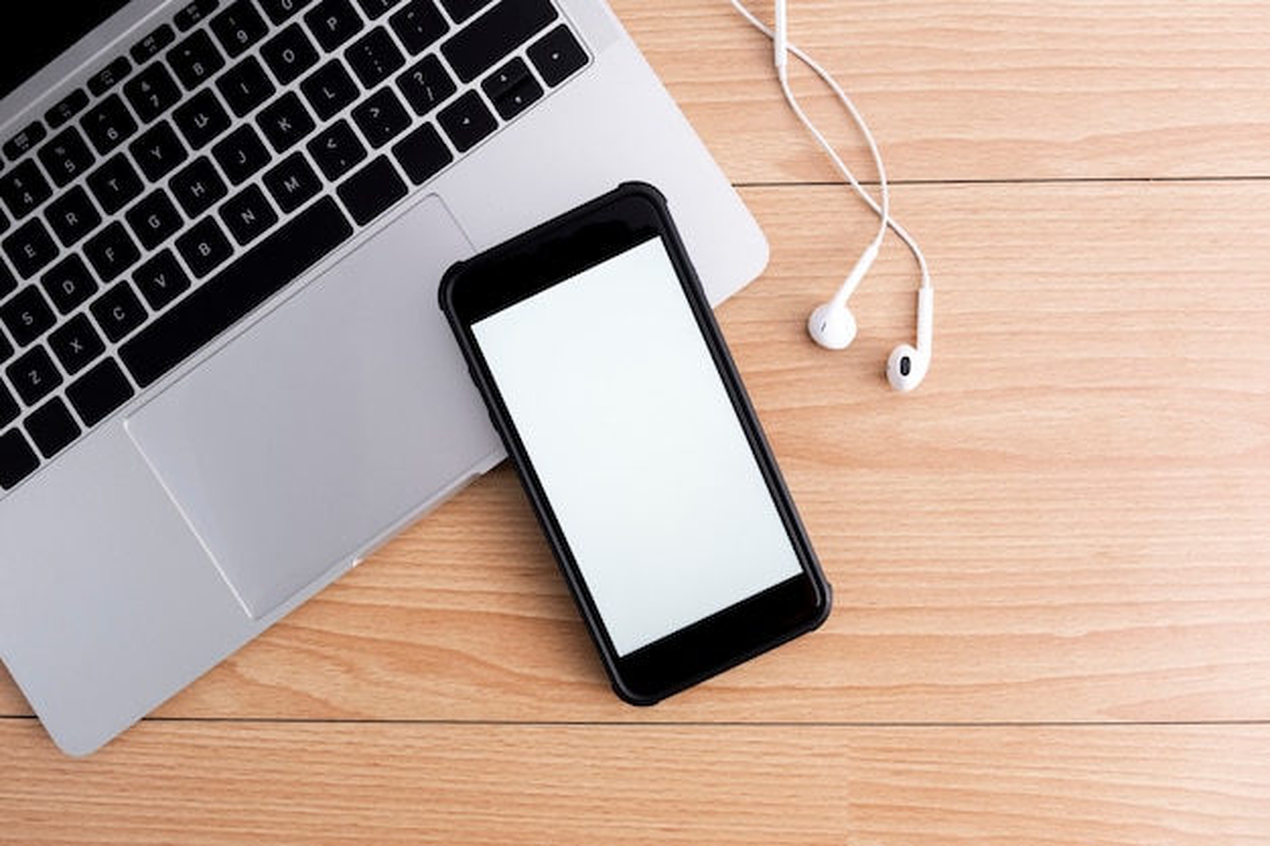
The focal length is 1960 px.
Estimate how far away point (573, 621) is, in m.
0.690
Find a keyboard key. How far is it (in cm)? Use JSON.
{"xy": [236, 291], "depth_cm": 66.1}
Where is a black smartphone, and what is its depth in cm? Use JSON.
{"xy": [636, 443], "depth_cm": 66.7}
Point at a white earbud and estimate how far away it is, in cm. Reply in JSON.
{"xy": [836, 311], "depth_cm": 67.7}
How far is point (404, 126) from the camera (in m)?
0.661
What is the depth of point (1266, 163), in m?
0.691
